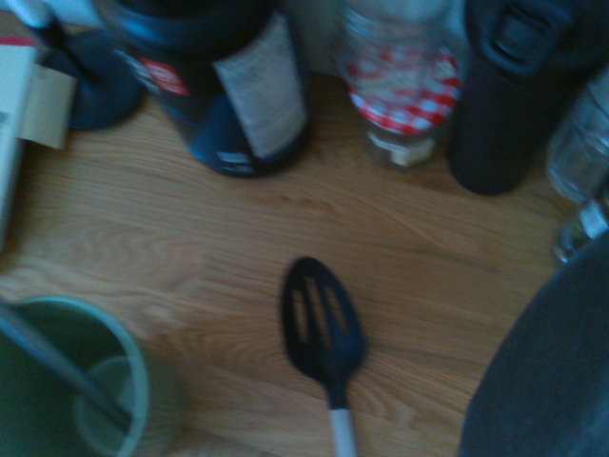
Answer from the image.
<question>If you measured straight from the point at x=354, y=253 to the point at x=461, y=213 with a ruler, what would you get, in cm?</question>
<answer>9.7 cm.</answer>
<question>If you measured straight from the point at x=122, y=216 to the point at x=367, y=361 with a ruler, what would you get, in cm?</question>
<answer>24.5 cm.</answer>
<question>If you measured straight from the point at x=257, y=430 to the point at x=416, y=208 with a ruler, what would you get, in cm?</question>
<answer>22.2 cm.</answer>
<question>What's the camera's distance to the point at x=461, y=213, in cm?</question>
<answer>48.9 cm.</answer>
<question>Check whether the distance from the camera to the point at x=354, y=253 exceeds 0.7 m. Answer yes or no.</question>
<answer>No.</answer>
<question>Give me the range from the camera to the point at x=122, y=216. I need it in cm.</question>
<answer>50.9 cm.</answer>
